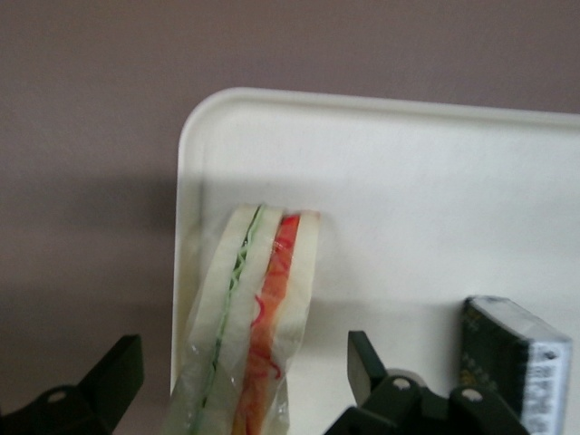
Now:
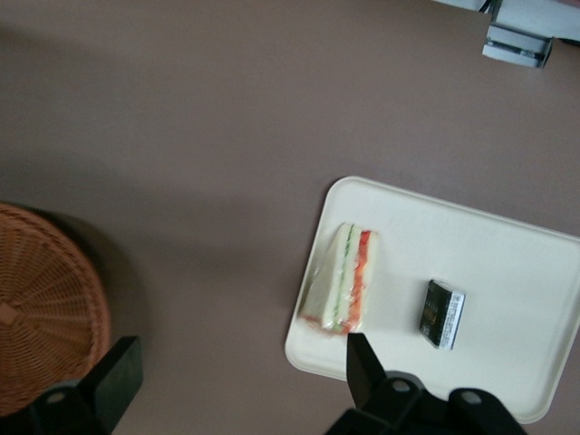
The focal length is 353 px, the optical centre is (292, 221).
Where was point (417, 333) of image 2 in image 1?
hidden
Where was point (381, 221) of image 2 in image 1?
[326, 186]
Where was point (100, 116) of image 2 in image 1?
out of view
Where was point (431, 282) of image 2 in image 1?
[469, 305]
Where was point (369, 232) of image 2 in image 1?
[298, 216]
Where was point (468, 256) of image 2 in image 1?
[547, 232]
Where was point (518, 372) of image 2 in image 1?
out of view
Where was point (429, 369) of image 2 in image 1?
out of view
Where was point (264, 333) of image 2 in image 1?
out of view
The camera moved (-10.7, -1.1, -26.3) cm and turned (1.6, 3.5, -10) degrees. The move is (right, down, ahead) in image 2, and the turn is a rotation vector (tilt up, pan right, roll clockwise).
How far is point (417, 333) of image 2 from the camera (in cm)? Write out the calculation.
Same point in image 1: hidden, so can't triangulate
Depth by eye: about 47.4 cm
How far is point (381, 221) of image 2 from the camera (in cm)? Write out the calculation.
Same point in image 1: (326, 186)
Lens distortion: small
With the camera's turn undone = (326, 186) rotated by (-1.6, -3.5, 10) degrees = (309, 201)
Parallax in x = 309 - 381 = -72 px
Pixels from centre = 309 - 292 = 17 px
Depth = (focal length * move right - pixels from centre * move ahead) / parallax = (353 * (-10.7) - 17 * (-26.3)) / (-72) = (-3777.1 - (-447.1)) / (-72) = -3330 / (-72) = 46.2 cm
